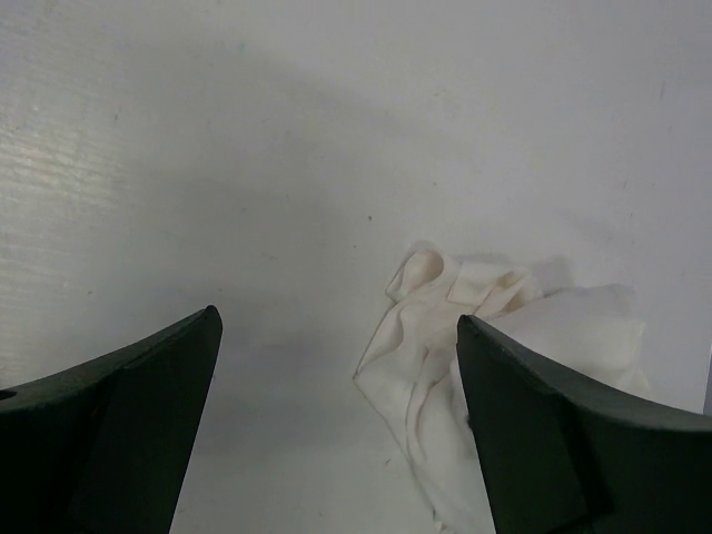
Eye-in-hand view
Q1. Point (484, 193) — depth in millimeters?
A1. 362

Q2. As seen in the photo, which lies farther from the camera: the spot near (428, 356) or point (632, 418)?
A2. spot near (428, 356)

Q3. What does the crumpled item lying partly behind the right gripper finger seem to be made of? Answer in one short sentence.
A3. It seems to be made of fabric.

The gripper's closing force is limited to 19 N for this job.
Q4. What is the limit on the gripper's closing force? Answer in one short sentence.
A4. The closing force is limited to 19 N.

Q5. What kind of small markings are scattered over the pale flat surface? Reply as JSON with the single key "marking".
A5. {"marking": "small dark specks"}

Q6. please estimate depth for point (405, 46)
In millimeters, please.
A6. 312

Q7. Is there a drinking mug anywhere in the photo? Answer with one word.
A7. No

